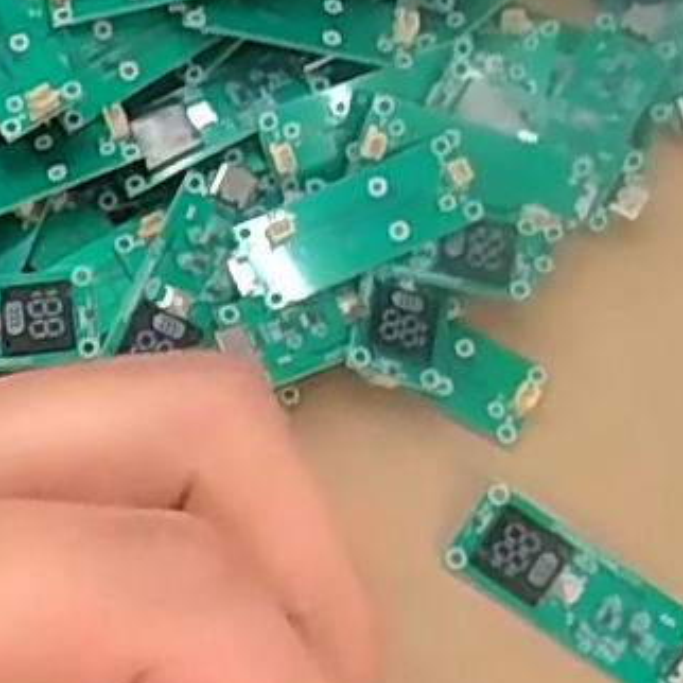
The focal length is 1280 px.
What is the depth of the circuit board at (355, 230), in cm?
25.6
